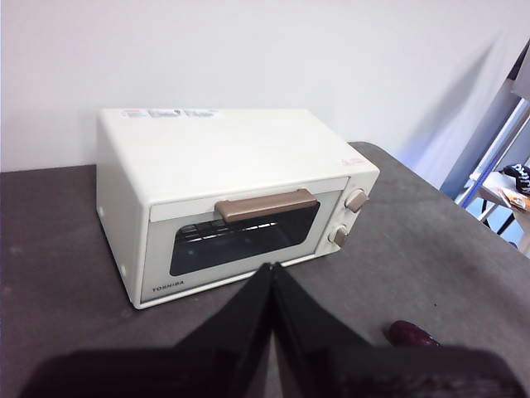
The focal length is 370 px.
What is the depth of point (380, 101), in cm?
111.2
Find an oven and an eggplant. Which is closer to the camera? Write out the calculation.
Oven: pixel (231, 199), depth ≈ 43.9 cm
Eggplant: pixel (413, 333), depth ≈ 55.1 cm
Compare the depths: 43.9 < 55.1
Closer to the camera: oven
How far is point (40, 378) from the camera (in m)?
0.053
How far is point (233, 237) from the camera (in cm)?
49.9
